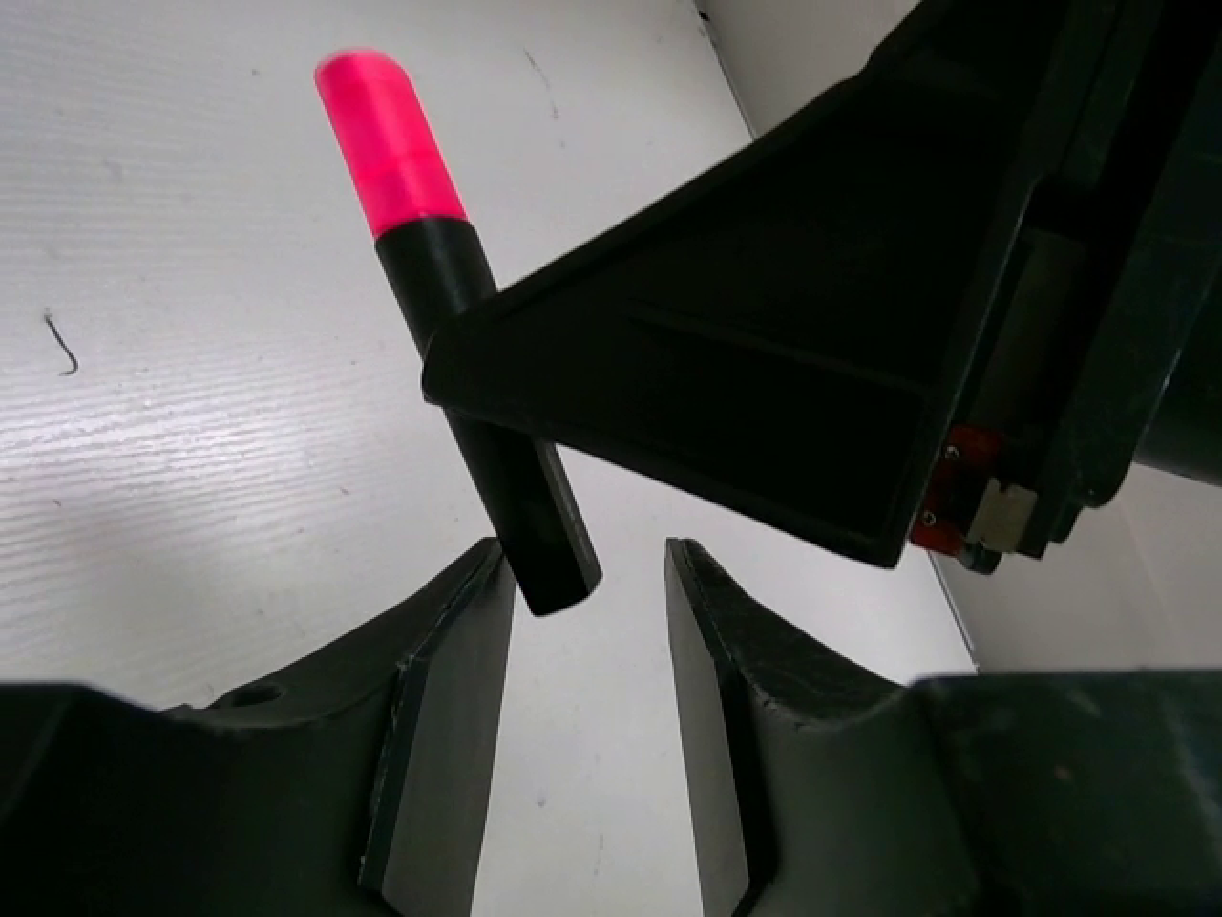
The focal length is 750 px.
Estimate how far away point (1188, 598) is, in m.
0.570
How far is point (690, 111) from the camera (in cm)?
55.4
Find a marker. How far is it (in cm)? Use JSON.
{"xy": [426, 243], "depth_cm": 12.8}
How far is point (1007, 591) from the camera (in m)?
0.651
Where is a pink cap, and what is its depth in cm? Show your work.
Position in the image: (396, 167)
Edges: (353, 52), (416, 218)
Size in the image = √((416 - 353)² + (218 - 52)²) = 178 px
True size ≈ 3.1 cm
Distance from the camera = focal length · true size / size in the image = 750 · 3.1 / 178 = 13.1 cm
